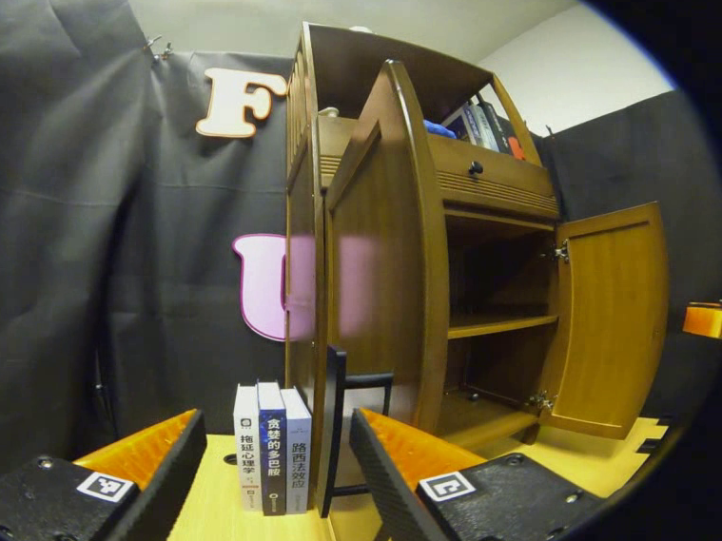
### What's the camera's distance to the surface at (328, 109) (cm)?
62.2 cm

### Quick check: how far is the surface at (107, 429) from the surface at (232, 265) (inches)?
20.3 in

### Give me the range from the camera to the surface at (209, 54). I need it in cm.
65.6 cm

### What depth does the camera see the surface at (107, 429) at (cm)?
34.7 cm

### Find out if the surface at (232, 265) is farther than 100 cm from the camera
No

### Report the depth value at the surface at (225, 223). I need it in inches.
26.6 in

